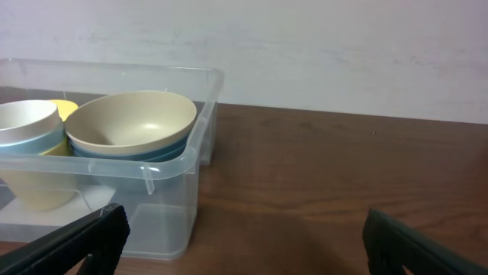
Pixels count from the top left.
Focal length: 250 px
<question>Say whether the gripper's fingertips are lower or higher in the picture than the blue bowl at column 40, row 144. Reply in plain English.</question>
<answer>In the picture, the gripper's fingertips appear lower than the blue bowl at column 40, row 144.</answer>
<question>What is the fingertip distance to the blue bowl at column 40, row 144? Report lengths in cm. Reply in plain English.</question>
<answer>Distance is 26.1 cm.</answer>
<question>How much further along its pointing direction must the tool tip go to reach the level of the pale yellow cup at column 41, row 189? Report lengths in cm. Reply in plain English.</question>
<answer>9.9 cm.</answer>
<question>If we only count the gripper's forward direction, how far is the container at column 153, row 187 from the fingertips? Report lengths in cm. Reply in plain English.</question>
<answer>Approx. 8.5 cm.</answer>
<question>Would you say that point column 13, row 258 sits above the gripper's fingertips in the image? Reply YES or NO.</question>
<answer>NO.</answer>
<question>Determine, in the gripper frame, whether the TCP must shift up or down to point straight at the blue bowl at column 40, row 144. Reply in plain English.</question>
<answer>For pointing at the blue bowl at column 40, row 144, the required vertical shift in the end effector's frame is down.</answer>
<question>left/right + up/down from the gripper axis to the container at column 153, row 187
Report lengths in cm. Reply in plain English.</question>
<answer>In the end effector's frame, pointing the fingers straight at the container at column 153, row 187 calls for a shift of 6.8 cm to the left and 4.4 cm down.</answer>
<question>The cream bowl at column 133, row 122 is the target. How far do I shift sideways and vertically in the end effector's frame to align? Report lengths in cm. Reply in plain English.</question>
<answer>Aligning the claw with the cream bowl at column 133, row 122 in the gripper's frame takes 17.8 cm to the left and 7.4 cm down.</answer>
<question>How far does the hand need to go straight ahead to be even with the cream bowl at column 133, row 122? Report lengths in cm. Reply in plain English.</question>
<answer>About 29.8 cm along the axis.</answer>
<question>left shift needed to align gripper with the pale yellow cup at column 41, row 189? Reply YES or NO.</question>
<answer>YES</answer>
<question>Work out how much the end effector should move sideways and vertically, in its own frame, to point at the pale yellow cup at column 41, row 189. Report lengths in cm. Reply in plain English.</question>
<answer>The in-plane displacement from the gripper axis to the pale yellow cup at column 41, row 189 amounts to 17.2 cm to the left and 5.7 cm down.</answer>
